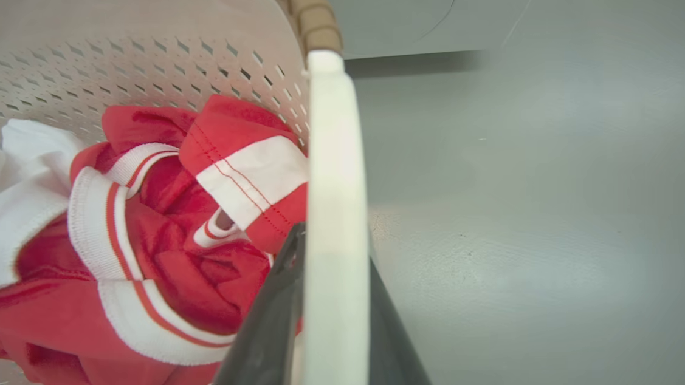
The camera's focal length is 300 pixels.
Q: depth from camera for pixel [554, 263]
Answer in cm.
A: The z-distance from the camera to pixel [554, 263] is 22 centimetres.
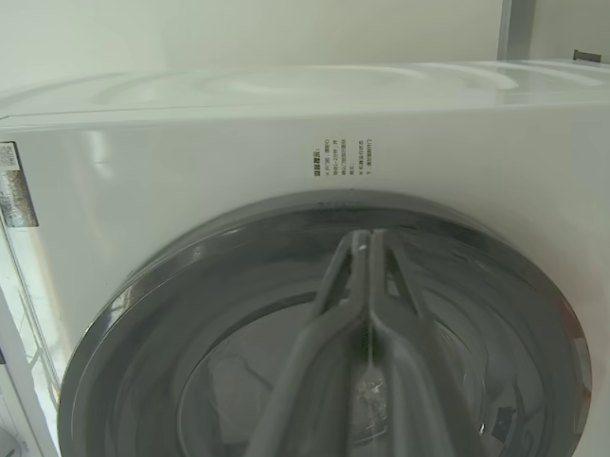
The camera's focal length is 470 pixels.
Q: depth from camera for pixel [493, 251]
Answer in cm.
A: The z-distance from the camera to pixel [493, 251] is 37 centimetres.
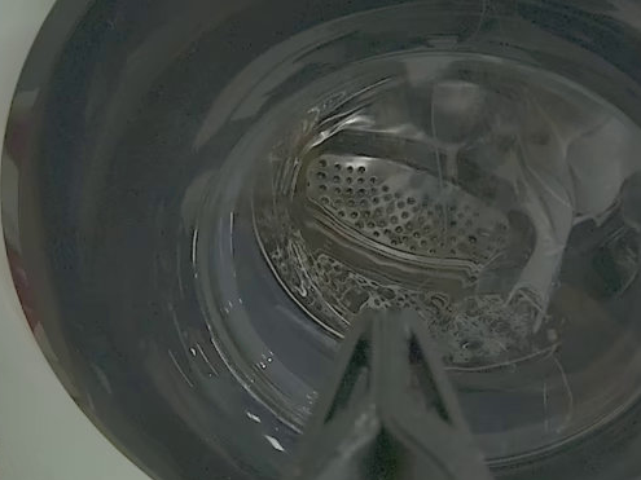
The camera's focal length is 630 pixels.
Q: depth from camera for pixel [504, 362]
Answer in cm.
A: The z-distance from the camera to pixel [504, 362] is 41 centimetres.
